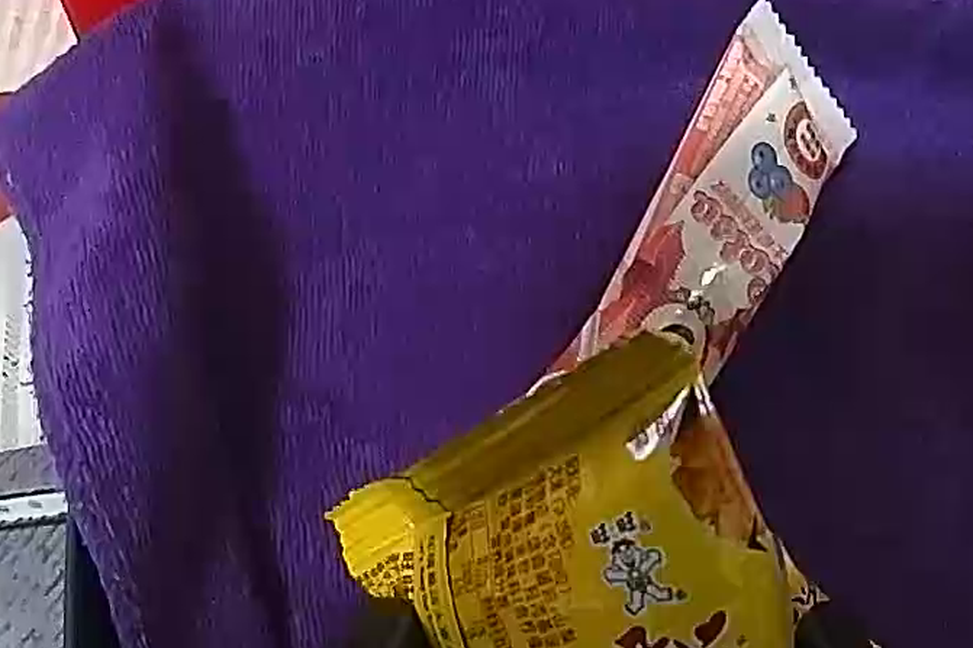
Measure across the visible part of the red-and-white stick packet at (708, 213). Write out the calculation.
Physical span ≈ 2.6 cm
Endpoints: (658, 186), (788, 257)
Span in pixels = √((788 - 658)² + (257 - 186)²) = 148 px
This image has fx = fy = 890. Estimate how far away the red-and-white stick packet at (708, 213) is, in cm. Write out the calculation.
Distance from the camera = focal length × physical span / span in pixels = 890 × 2.6 / 148 = 15.6 cm
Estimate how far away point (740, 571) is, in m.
0.106
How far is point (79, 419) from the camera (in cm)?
11.6
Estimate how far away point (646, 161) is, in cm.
18.5
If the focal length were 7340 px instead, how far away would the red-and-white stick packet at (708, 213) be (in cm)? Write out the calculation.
Distance from the camera = focal length × physical span / span in pixels = 7340 × 2.6 / 148 = 128.9 cm
